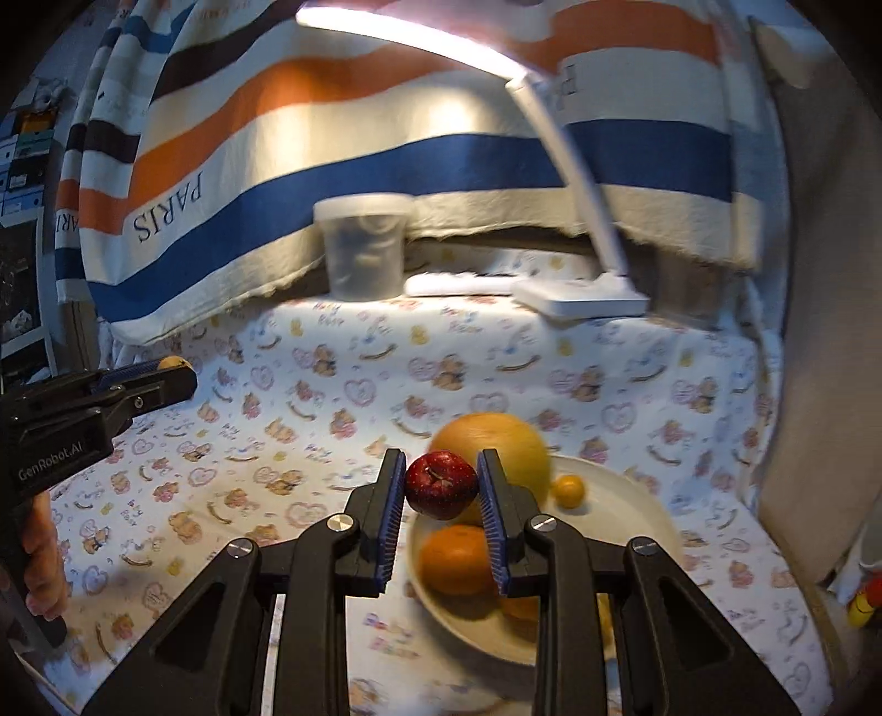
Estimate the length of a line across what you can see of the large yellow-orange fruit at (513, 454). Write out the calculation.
Real span ≈ 7.3 cm
Opposite edges: (450, 422), (551, 474)
Apparent span = √((551 − 450)² + (474 − 422)²) = 114 px
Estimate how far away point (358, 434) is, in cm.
34.9
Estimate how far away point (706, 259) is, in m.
0.205
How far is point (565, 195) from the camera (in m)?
0.324
